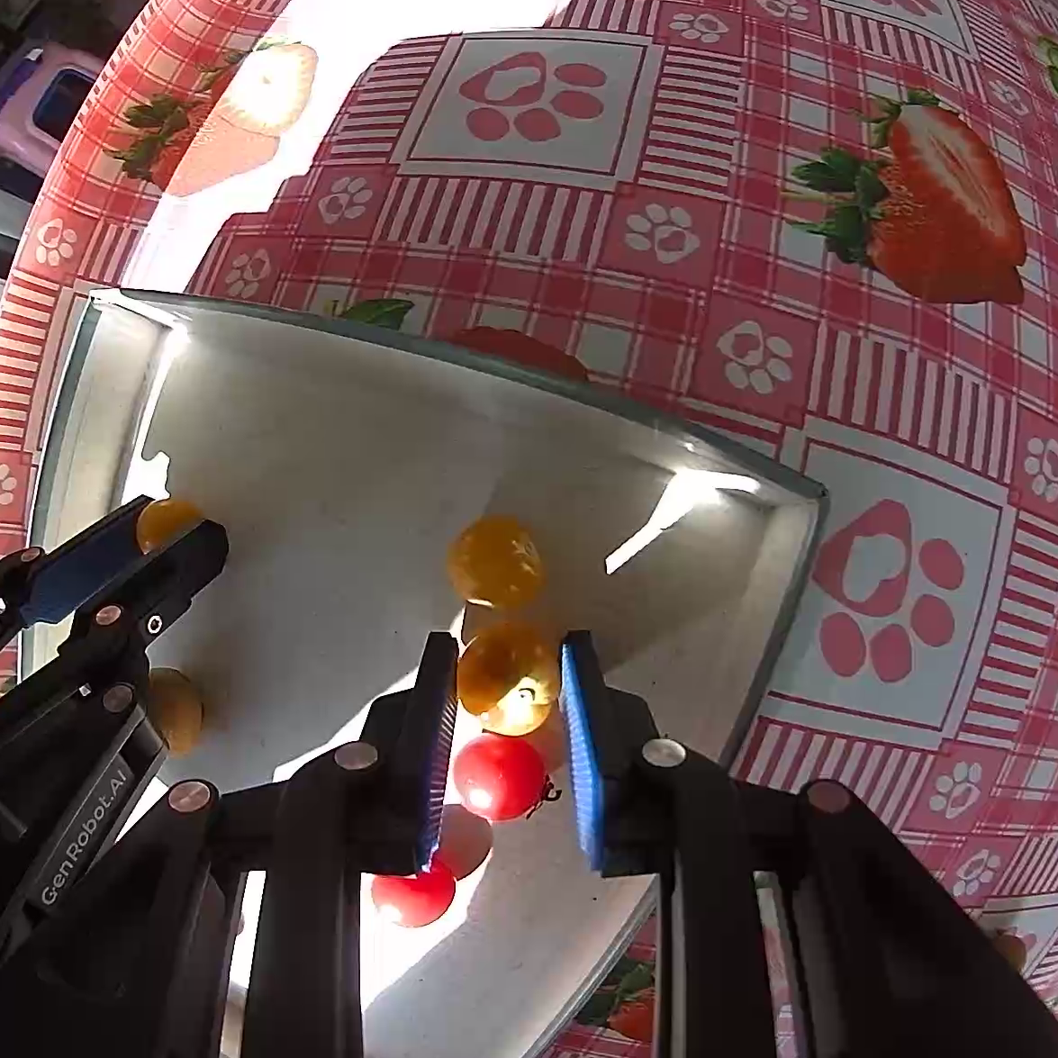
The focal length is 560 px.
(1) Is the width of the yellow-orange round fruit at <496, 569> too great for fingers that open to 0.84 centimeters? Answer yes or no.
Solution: yes
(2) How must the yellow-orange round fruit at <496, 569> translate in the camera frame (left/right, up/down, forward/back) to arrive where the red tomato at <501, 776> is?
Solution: right 0.1 centimeters, then down 4.6 centimeters, then back 0.4 centimeters
